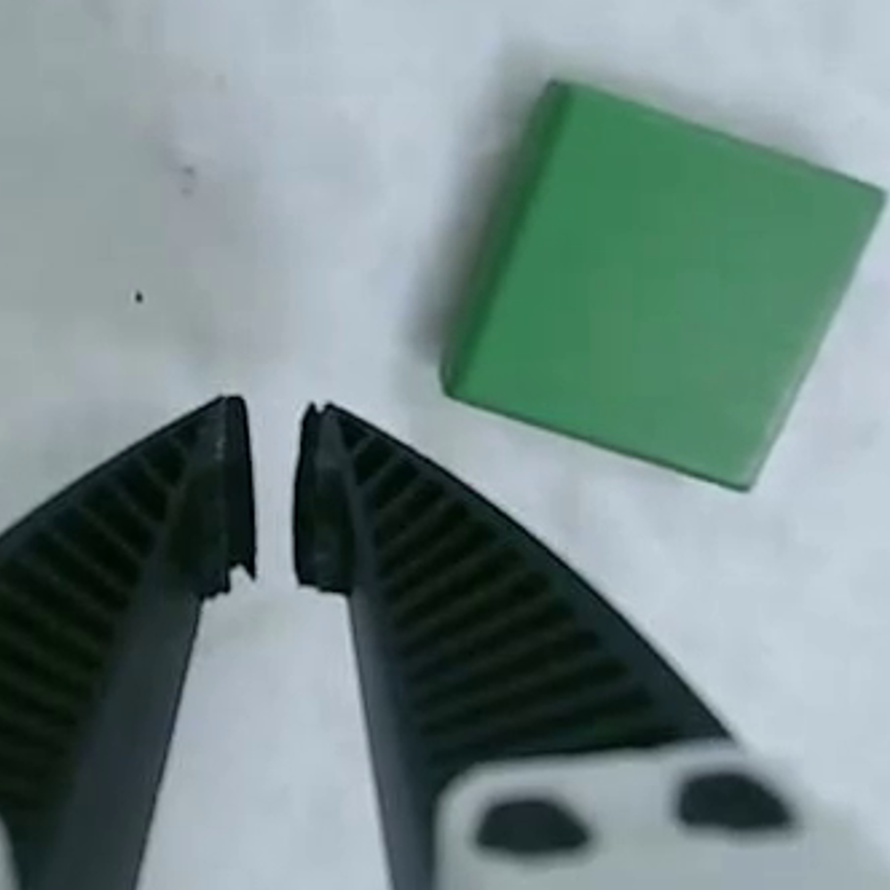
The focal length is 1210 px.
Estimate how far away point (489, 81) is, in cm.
12.9
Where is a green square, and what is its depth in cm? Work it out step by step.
Location: (660, 274)
Edges: (485, 229), (819, 344)
Size in the image = √((819 - 485)² + (344 - 229)²) = 353 px
Actual size ≈ 3.7 cm
Distance = focal length × actual size / size in the image = 1210 × 3.7 / 353 = 12.7 cm
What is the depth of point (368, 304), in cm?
13.6
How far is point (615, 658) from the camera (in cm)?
9.2
